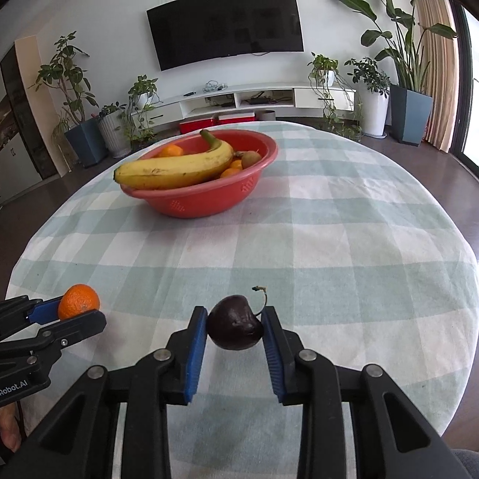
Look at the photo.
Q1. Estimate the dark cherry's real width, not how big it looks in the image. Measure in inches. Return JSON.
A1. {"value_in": 1.1}

